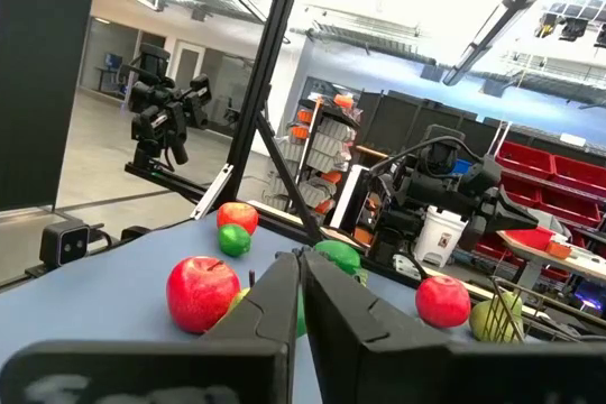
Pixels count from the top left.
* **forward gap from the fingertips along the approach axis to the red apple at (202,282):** 22.0 centimetres.
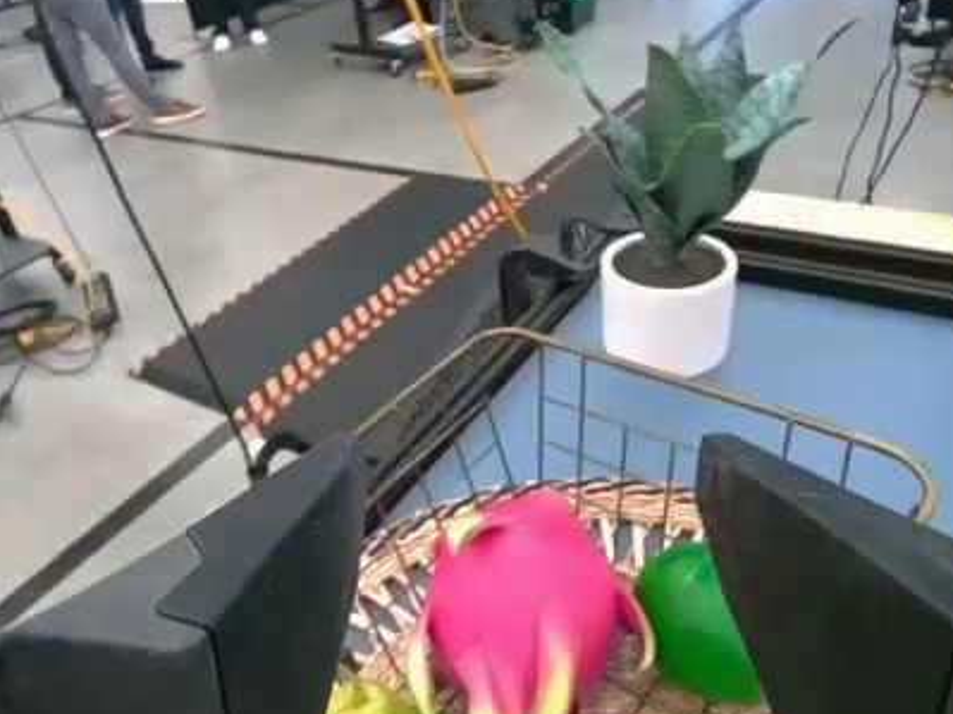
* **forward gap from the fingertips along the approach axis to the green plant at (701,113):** 38.4 centimetres.
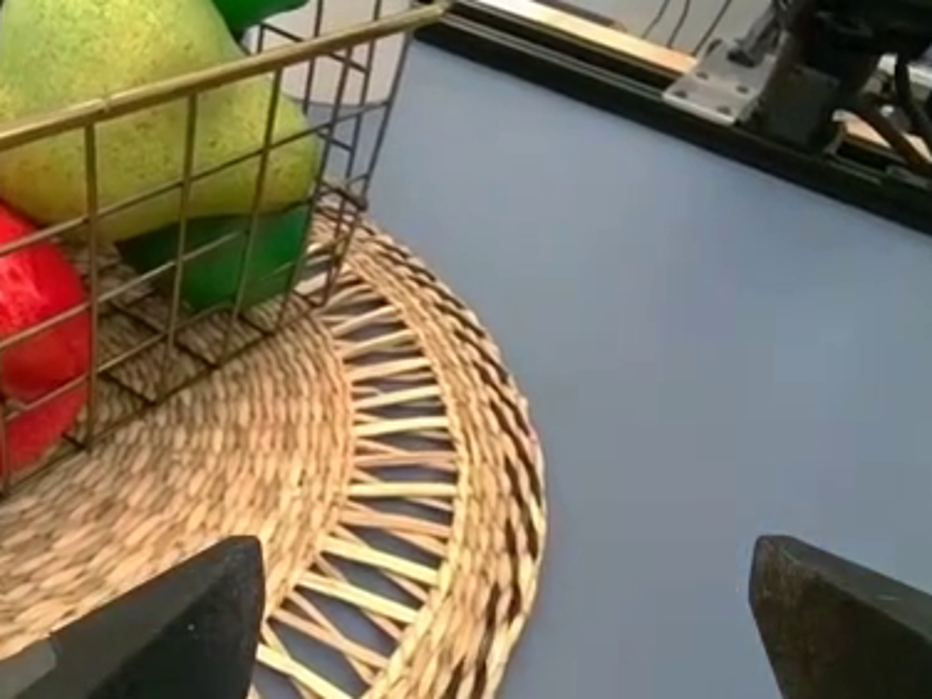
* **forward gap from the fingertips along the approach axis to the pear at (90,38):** 11.8 centimetres.
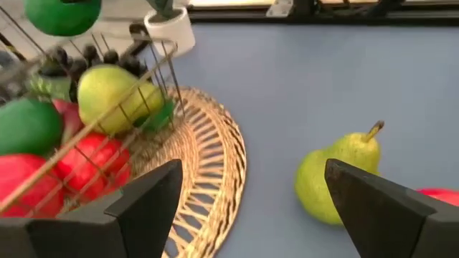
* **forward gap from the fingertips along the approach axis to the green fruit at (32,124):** 14.0 centimetres.
